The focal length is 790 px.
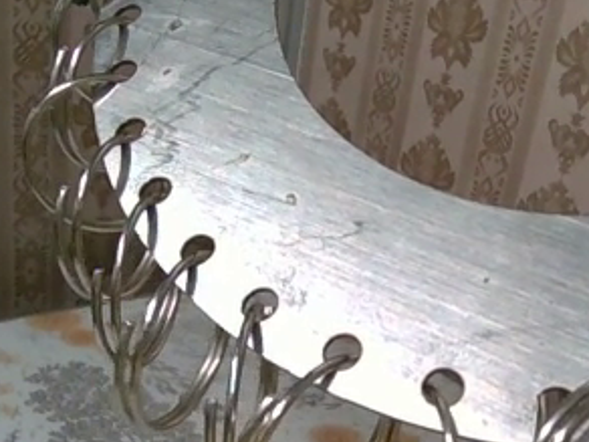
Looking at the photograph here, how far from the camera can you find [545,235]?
3.26 inches

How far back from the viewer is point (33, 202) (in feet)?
2.542

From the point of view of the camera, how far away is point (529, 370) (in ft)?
0.250

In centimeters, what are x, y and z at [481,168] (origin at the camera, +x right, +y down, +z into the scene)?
(16.7, -4.7, 69.6)

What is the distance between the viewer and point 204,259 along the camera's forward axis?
0.094m

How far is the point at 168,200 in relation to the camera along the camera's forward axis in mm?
100

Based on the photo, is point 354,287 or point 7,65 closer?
point 354,287

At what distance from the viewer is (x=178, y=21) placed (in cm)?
11.8

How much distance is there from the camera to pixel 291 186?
9.6cm

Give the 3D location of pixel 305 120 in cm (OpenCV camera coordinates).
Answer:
(0.2, -1.2, 10.1)

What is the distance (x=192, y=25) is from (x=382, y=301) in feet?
0.177

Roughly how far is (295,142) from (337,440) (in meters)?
0.514

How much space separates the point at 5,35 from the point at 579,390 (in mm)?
714

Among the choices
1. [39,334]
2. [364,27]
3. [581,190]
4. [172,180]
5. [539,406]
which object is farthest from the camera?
[364,27]

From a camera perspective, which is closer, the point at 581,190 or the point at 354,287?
the point at 354,287

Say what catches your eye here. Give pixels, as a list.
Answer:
- keyring (567, 436)

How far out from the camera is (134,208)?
100 millimetres
